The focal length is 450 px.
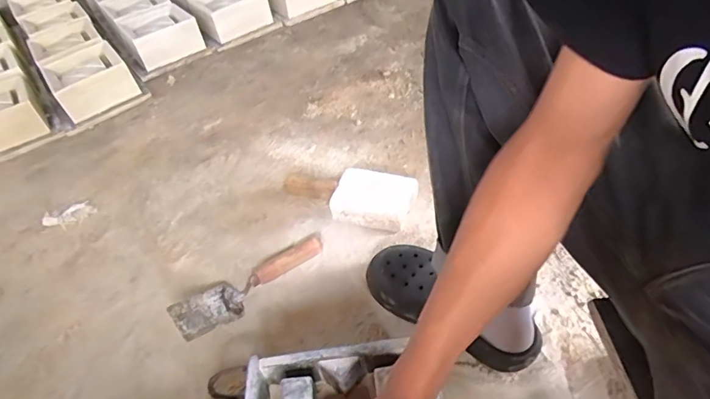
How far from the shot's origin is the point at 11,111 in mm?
1084

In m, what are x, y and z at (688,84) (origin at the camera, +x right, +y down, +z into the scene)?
(0.186, -0.064, 0.253)

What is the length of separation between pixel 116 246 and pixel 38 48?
2.848ft

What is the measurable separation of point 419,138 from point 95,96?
86.1cm

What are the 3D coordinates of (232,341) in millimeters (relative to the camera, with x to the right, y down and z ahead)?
(-196, 228, 727)

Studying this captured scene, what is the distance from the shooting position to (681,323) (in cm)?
32.4

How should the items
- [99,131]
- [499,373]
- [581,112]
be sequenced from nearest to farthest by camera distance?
[581,112], [499,373], [99,131]

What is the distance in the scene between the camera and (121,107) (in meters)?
1.26

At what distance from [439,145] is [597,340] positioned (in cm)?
38.7

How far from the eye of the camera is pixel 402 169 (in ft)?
3.17

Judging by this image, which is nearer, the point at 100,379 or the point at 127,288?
the point at 100,379

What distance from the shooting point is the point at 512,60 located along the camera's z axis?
0.46 metres

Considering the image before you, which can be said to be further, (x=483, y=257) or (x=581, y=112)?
(x=483, y=257)

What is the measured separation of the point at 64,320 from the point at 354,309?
52.1 cm

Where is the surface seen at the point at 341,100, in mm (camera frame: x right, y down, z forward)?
(-36, -263, 1204)

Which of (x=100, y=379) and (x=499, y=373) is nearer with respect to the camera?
(x=499, y=373)

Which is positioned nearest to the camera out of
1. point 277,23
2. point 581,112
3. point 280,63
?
point 581,112

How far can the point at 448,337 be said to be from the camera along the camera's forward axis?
1.235 ft

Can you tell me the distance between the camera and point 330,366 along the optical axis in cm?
54.8

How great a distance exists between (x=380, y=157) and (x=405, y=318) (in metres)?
0.40

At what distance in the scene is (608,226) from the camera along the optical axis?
0.40 meters

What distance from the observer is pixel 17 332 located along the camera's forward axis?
810 mm

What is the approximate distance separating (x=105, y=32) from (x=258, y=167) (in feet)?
3.10
